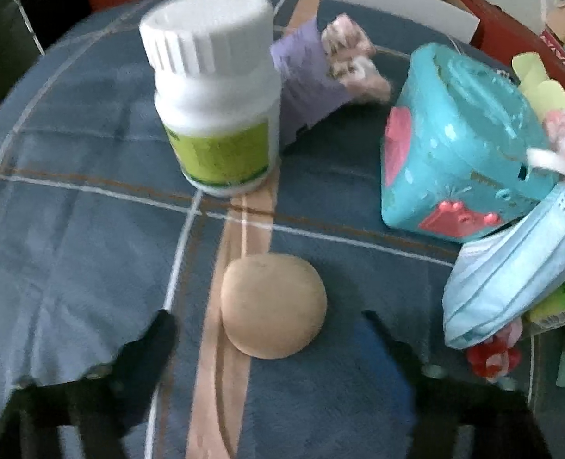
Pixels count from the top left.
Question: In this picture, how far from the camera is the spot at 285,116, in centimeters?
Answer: Roughly 16.0 cm

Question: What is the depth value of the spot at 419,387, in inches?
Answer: Roughly 2.6 in

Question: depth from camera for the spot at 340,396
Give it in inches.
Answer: Roughly 4.7 in

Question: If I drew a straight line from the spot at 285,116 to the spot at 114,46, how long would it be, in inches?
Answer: Roughly 9.2 in

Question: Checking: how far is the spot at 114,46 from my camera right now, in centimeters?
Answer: Roughly 22.1 cm

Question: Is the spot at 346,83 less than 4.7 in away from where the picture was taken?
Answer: No

